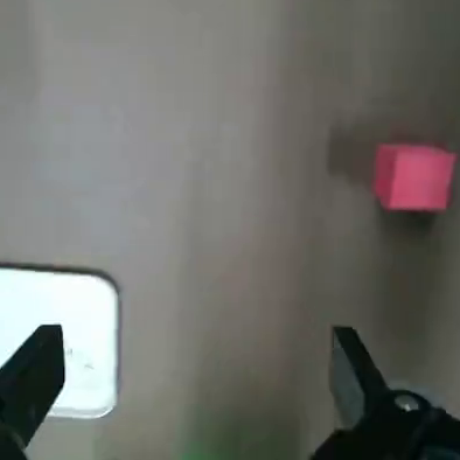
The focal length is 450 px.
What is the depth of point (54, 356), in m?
0.14
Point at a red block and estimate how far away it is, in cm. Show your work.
Pixel: (412, 173)
Endpoints: (375, 176), (451, 179)
Size in pixels = sqrt((451 - 375)^2 + (179 - 176)^2) = 76 px
True size: about 7.8 cm
Distance from the camera = focal length * true size / size in pixels = 450 * 7.8 / 76 = 46.2 cm
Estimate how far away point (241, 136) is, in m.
0.52
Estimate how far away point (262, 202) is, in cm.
54.6
